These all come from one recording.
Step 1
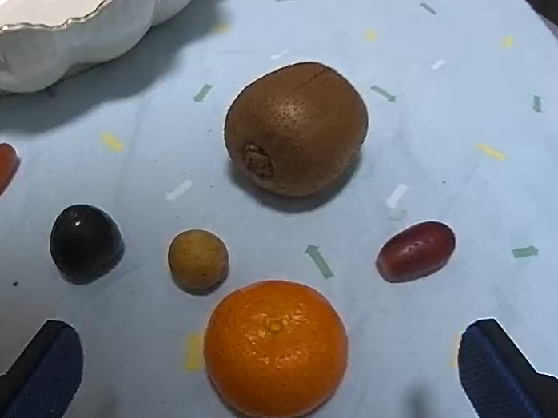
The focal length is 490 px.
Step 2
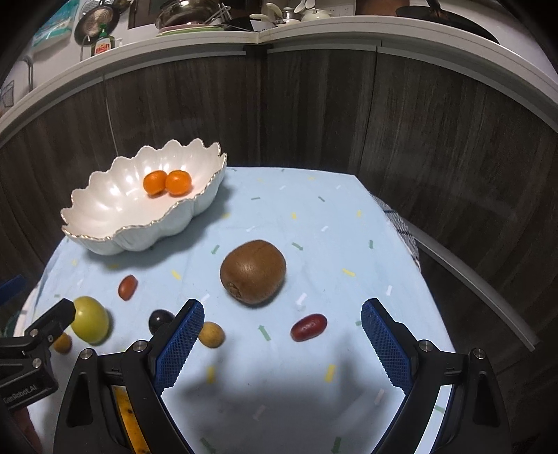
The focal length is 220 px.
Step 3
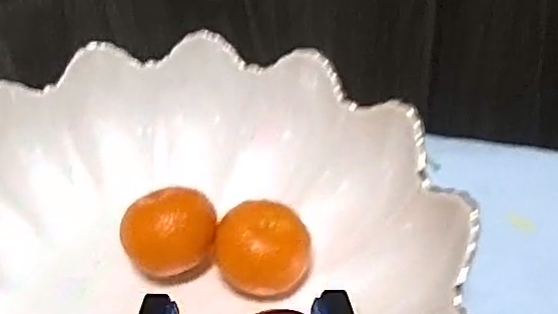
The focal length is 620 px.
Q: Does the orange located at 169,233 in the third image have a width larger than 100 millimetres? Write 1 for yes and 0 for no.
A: 0
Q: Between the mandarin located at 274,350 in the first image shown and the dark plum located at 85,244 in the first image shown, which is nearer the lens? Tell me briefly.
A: The mandarin.
